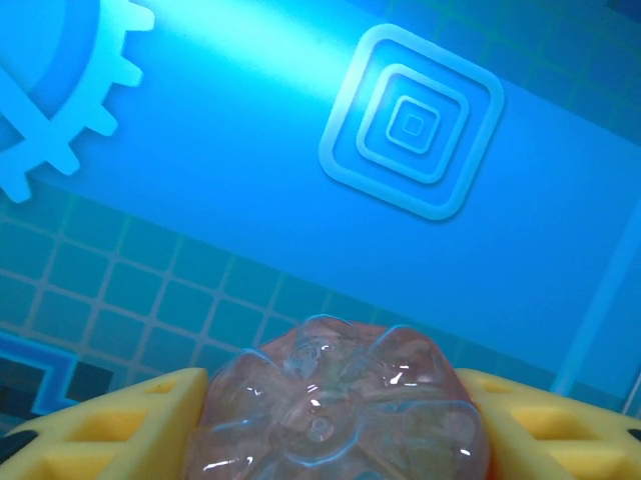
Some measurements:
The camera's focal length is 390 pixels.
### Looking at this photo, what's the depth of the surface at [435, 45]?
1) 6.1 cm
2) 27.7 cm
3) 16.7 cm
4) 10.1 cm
2

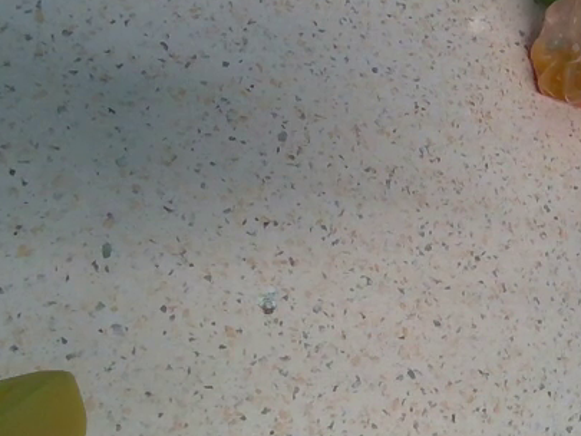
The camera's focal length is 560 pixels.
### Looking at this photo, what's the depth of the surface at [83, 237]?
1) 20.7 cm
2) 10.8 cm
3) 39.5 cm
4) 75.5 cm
1

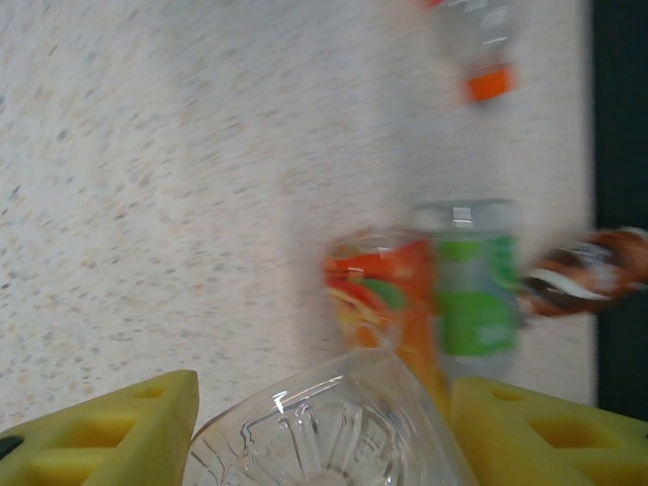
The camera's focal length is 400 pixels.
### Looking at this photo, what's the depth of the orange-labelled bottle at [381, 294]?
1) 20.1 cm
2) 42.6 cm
1

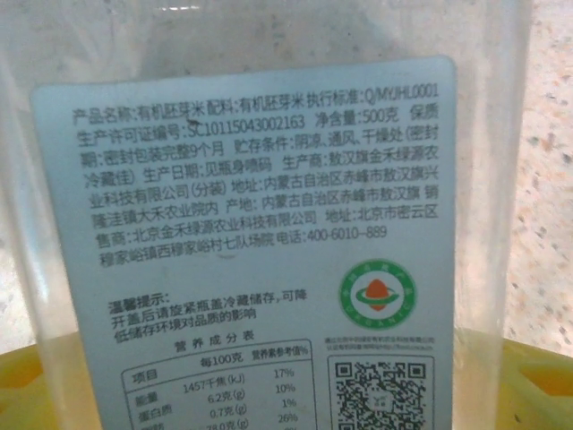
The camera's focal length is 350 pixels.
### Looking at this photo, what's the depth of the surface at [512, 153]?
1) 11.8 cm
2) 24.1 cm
1

